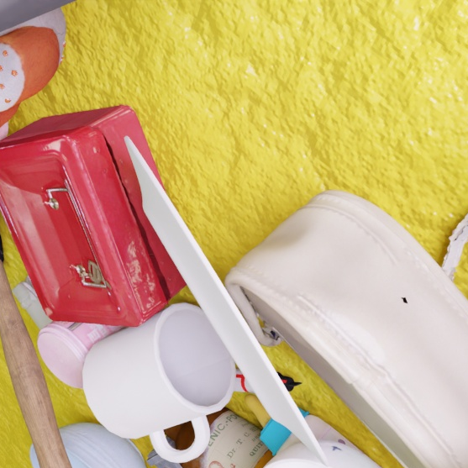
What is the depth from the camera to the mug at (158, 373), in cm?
63.3
